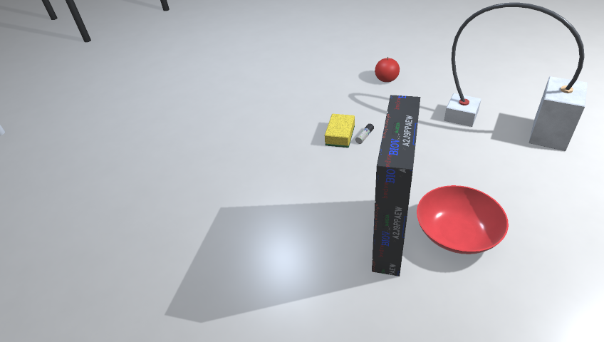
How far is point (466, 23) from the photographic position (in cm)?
103.9

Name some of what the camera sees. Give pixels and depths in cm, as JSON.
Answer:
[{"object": "battery", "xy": [365, 133], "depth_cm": 114.8}, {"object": "box", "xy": [394, 183], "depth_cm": 67.6}]

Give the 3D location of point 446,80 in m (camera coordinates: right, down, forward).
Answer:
(0.453, -0.281, 1.338)

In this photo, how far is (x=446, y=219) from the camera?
0.930m

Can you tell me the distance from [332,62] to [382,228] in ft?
2.855

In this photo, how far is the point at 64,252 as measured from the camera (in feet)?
3.144

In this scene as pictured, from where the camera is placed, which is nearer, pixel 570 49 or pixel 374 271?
pixel 374 271

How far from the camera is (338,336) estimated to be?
30.02 inches

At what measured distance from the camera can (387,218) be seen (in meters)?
0.735

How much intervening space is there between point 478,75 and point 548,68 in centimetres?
21.6

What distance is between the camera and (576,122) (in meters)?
1.002

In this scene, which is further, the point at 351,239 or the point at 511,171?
the point at 511,171

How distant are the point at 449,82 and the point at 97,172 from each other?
1.062 meters

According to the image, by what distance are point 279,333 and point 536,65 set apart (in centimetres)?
116.4

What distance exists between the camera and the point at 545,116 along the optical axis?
1.027 metres

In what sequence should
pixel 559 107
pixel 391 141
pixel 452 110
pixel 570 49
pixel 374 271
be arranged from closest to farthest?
pixel 391 141
pixel 374 271
pixel 559 107
pixel 452 110
pixel 570 49

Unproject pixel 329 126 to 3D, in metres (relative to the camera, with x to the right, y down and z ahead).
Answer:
(0.074, -0.120, 1.156)

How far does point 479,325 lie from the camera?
2.478 feet
